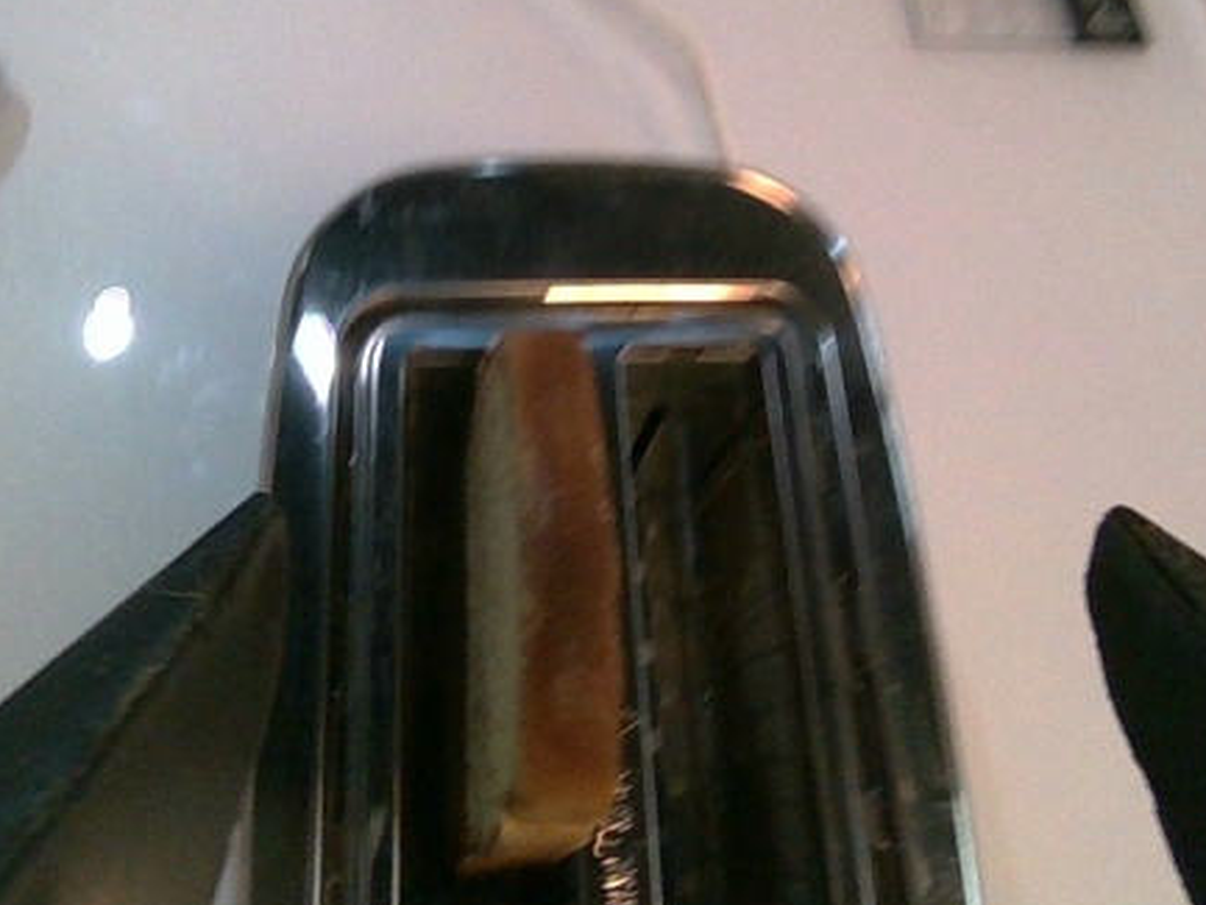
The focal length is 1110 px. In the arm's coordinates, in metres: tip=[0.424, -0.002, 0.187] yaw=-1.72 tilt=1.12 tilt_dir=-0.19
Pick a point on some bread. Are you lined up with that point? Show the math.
Bread: at (544, 586)
Spot straight below the gripper: (571, 773)
Gap right in the picture ~ -0.007 m
Gap up in the picture ~ 0.030 m
Picture right, in the arm's axes = (cos(yaw), sin(yaw)) = (cos(-1.72), sin(-1.72)) = (-0.149, -0.989)
Picture up, in the arm's axes = (-sin(yaw), cos(yaw)) = (0.989, -0.149)
Move = gap right * picture right + gap up * picture up = -0.007 * (-0.149, -0.989) + 0.030 * (0.989, -0.149) = (0.031, 0.002) m
New position = tip + move = (0.424, -0.002) + (0.031, 0.002) = (0.455, 0.000) m
Distance to move = sqrt(0.031**2 + 0.002**2) = 0.031 m
Lined up (within 0.02 m)? 0.031 >= 0.02, so no
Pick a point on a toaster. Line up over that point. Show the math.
Toaster: at (330, 449)
Spot straight below the gripper: (571, 773)
Gap right in the picture ~ -0.055 m
Gap up in the picture ~ 0.076 m
Picture right, in the arm's axes = (cos(yaw), sin(yaw)) = (cos(-1.72), sin(-1.72)) = (-0.149, -0.989)
Picture up, in the arm's axes = (-sin(yaw), cos(yaw)) = (0.989, -0.149)
Move = gap right * picture right + gap up * picture up = -0.055 * (-0.149, -0.989) + 0.076 * (0.989, -0.149) = (0.083, 0.043) m
New position = tip + move = (0.424, -0.002) + (0.083, 0.043) = (0.507, 0.041) m
Distance to move = sqrt(0.083**2 + 0.043**2) = 0.093 m
Lined up before moving (within 0.02 m)? 0.093 >= 0.02, so no
